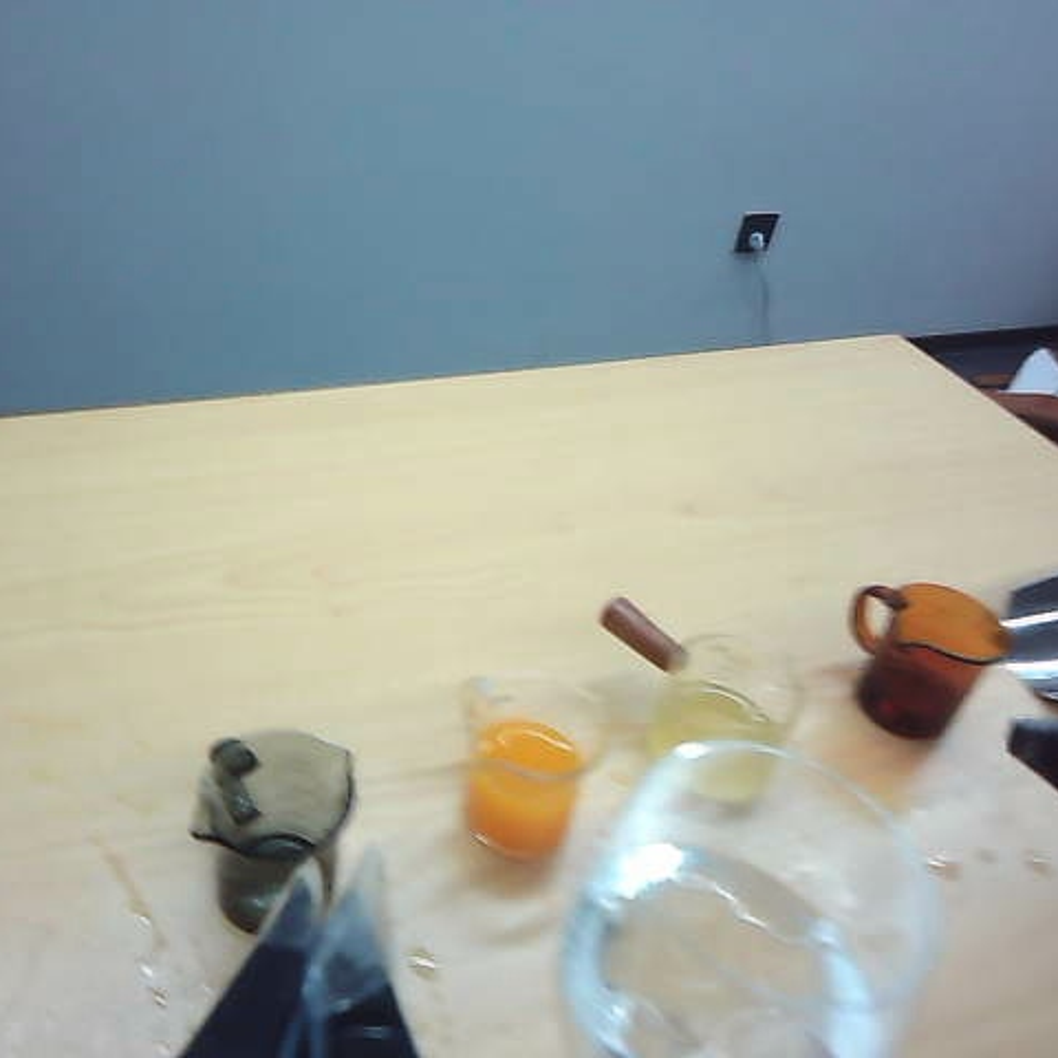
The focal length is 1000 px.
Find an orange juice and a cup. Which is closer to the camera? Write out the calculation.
Orange juice: pixel (523, 776), depth ~ 41.3 cm
Cup: pixel (940, 638), depth ~ 50.3 cm
Compare the depths: 41.3 < 50.3
Closer: orange juice
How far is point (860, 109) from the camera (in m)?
2.126
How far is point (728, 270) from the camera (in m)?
2.283
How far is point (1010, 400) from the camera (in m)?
2.404
